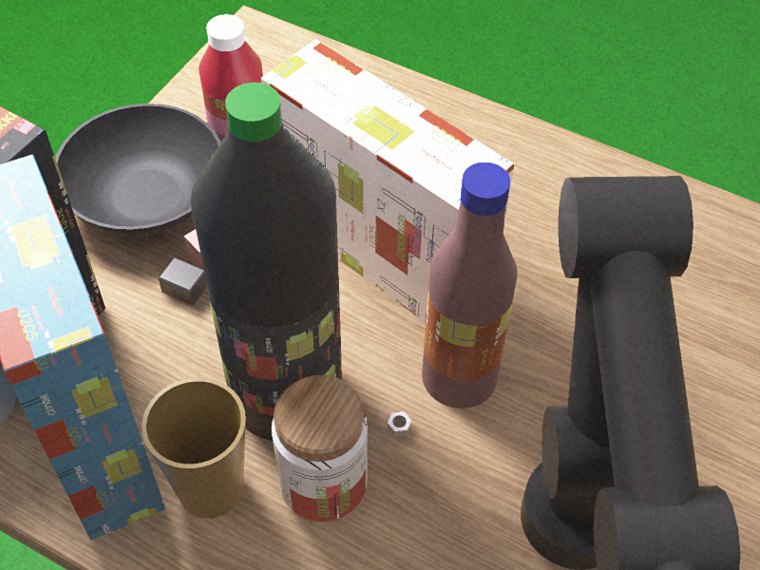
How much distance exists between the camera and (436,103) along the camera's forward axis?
103.2 cm

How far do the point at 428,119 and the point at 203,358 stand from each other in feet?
0.856

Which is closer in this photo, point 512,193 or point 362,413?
point 362,413

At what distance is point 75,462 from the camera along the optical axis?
2.232 ft

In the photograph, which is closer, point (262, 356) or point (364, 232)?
point (262, 356)

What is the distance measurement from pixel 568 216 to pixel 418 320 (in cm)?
27.9

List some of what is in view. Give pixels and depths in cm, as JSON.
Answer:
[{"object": "cup", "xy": [198, 437], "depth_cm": 77.7}, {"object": "bowl", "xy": [136, 167], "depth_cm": 97.3}]

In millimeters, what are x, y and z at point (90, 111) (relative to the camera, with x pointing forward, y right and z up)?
(2170, -583, 350)

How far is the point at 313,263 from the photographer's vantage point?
65.6 centimetres

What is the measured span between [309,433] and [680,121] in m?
1.669

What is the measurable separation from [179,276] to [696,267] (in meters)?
0.436

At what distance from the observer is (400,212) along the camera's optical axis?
0.800 m

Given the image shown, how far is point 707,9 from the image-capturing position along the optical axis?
2.380 m

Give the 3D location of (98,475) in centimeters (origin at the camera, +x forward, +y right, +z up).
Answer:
(70.5, -18.4, -12.5)

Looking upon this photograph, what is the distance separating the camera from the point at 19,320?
0.601 metres

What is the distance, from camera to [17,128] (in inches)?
28.26

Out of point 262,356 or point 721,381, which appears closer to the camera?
point 262,356

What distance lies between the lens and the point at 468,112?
102.5cm
